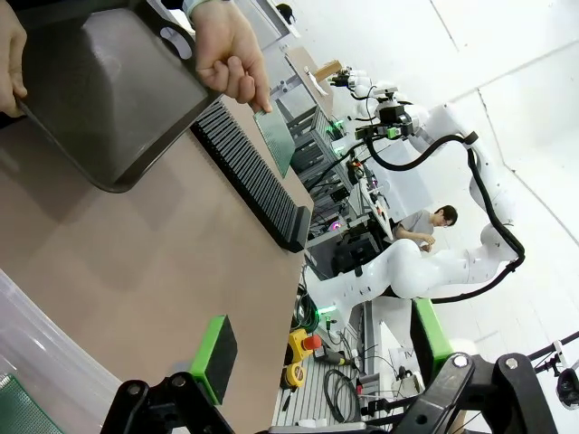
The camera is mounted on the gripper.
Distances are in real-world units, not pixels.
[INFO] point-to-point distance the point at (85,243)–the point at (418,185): 2.50 meters
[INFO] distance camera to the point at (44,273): 0.29 meters
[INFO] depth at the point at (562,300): 2.22 meters
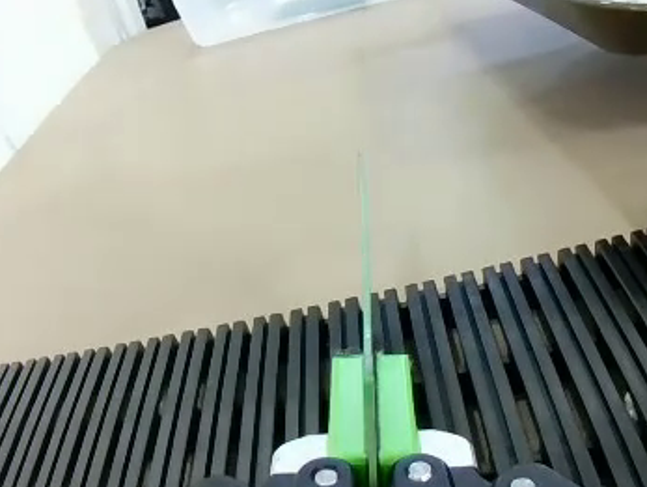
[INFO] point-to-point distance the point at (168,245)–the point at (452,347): 0.21 meters
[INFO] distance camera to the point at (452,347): 0.24 meters
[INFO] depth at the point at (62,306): 0.36 meters
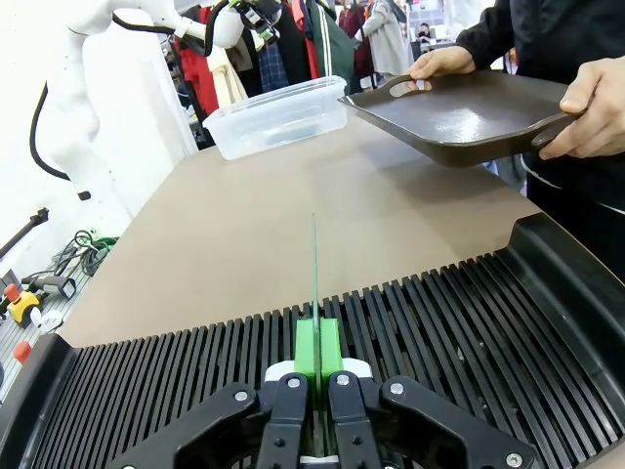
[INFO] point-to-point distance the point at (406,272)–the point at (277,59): 1.74 meters
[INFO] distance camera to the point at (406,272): 0.30 meters
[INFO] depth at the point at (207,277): 0.38 meters
